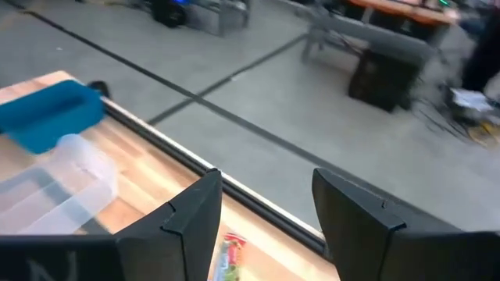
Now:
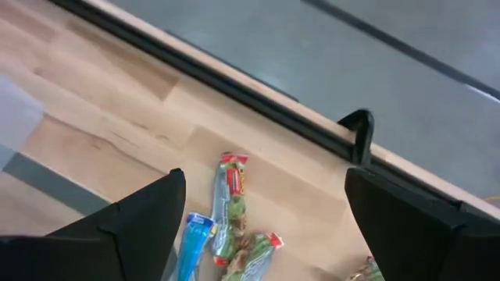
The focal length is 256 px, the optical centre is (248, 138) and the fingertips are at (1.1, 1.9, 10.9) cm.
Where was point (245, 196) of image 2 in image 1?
[239, 268]
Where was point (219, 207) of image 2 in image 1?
[219, 273]
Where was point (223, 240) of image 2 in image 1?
out of view
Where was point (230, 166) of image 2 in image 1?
[231, 243]
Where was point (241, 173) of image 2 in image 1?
[239, 250]
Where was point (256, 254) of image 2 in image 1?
out of view
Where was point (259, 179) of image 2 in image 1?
[252, 261]
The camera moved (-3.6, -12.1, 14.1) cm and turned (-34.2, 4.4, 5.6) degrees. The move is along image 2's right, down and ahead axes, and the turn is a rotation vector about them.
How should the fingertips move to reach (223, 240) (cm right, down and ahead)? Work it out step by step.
Match in image 1: out of view, so can't triangulate
Depth ~ 29.6 cm
Right of the camera = (x - centre x) * depth / focal length = (223 - 248) * 29.6 / 256 = -2.9 cm
Down from the camera = (y - centre y) * depth / focal length = (240 - 138) * 29.6 / 256 = 11.8 cm
From the fingertips = (right, down, depth) - fingertips = (-2.9, 11.8, 29.6) - (1.1, 1.9, 10.9) = (-4.0, 9.9, 18.7) cm
If I closed now, would that point be between the fingertips? no
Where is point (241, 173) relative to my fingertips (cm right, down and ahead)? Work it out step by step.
Match in image 1: (239, 250)
Lens distortion: small
Without the rotation = (239, 250) rotated by (34.2, -4.4, -5.6) degrees = (223, 92)
Parallax in y = 92 - 173 = -81 px
Pixels from centre = 92 - 138 = -46 px
Depth = (focal length * move down - pixels from centre * move ahead) / parallax = (256 * (-12.1) - (-46) * 14.1) / (-81) = (-3097.6 - (-648.6)) / (-81) = -2449 / (-81) = 30.2 cm
Right of the camera = (x - centre x) * depth / focal length = (241 - 248) * 30.2 / 256 = -0.8 cm
Down from the camera = (y - centre y) * depth / focal length = (173 - 138) * 30.2 / 256 = 4.1 cm
From the fingertips = (right, down, depth) - fingertips = (-0.8, 4.1, 30.2) - (1.1, 1.9, 10.9) = (-1.9, 2.2, 19.3) cm
If I closed now, would that point be between the fingertips? no
